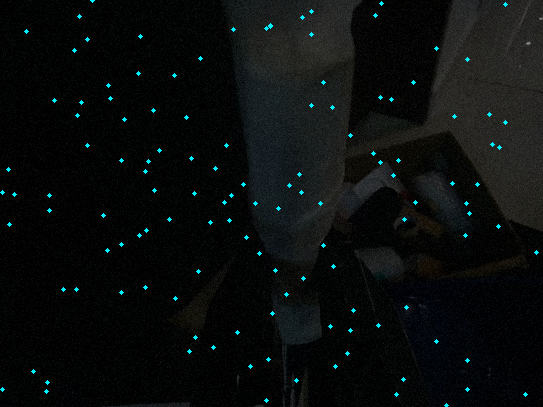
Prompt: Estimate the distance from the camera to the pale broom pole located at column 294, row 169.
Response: roughly 2.5 inches

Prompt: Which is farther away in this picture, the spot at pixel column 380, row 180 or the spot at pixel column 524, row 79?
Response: the spot at pixel column 524, row 79

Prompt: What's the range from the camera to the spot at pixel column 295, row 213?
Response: roughly 2.8 inches

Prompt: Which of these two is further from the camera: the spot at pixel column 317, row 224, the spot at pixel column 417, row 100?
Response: the spot at pixel column 417, row 100

